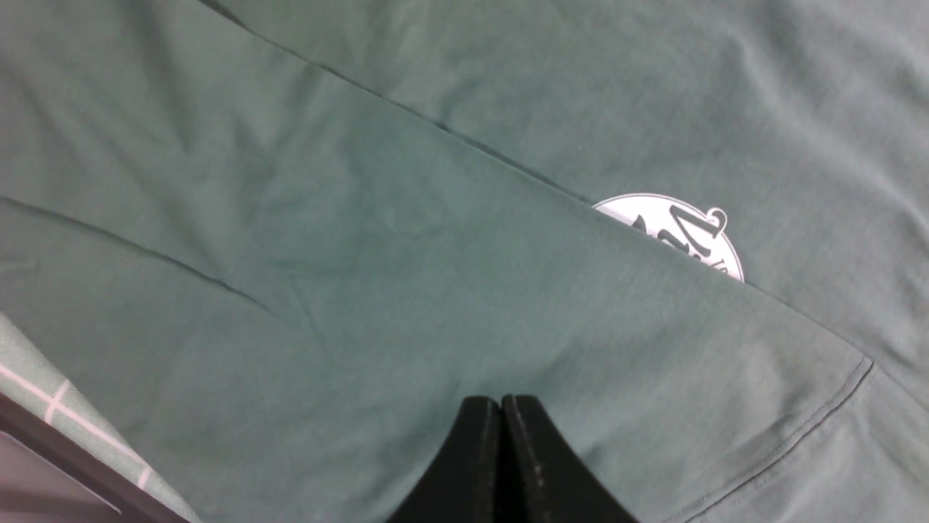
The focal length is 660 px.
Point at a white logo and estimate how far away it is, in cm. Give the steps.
Location: (675, 232)
Edges: (668, 244), (688, 203)
Size in pixels = √((688 - 668)² + (244 - 203)²) = 46 px
True size ≈ 1.8 cm
Depth = focal length · true size / size in pixels = 660 · 1.8 / 46 = 25.8 cm
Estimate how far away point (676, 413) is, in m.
0.267
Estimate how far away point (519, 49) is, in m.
0.272
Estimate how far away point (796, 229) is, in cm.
26.7
